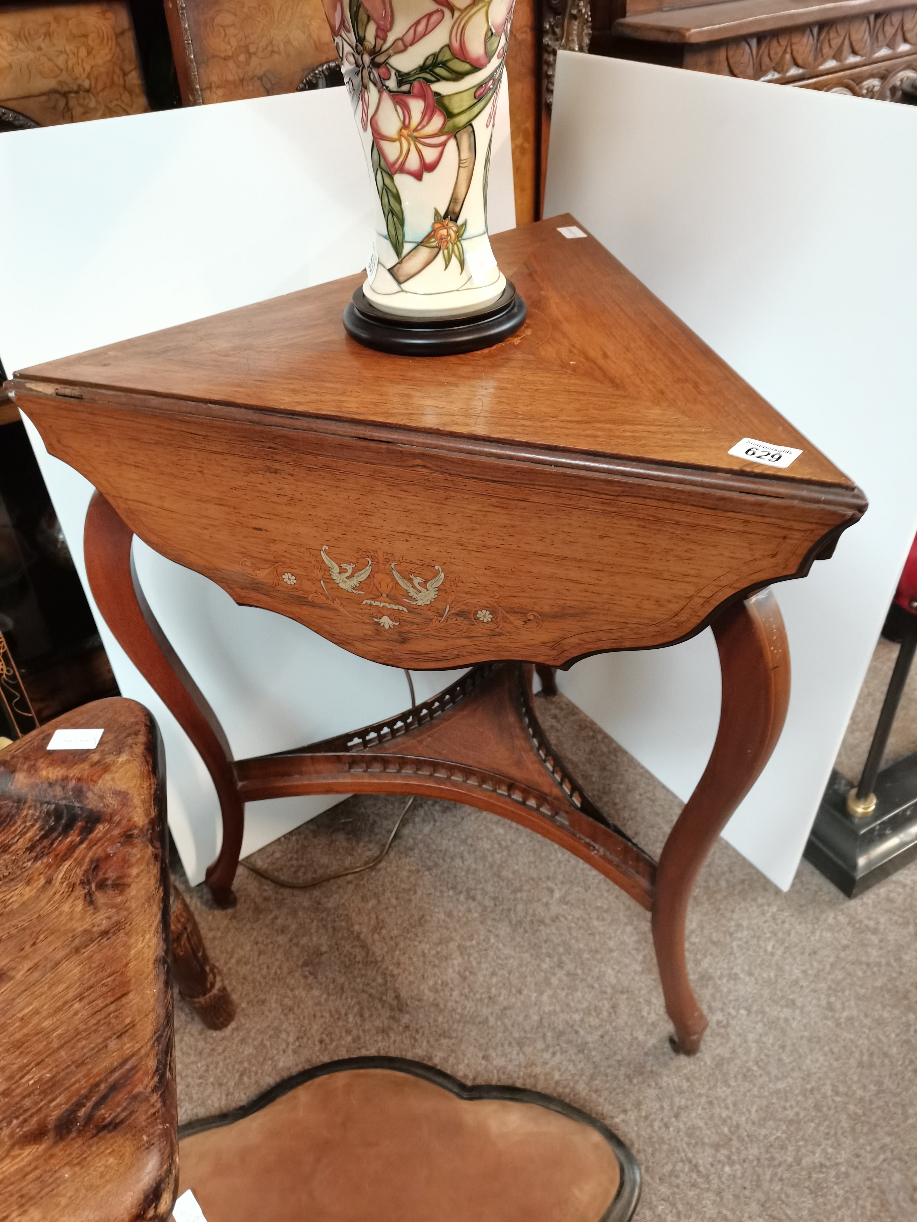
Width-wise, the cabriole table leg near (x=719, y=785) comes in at 4cm.
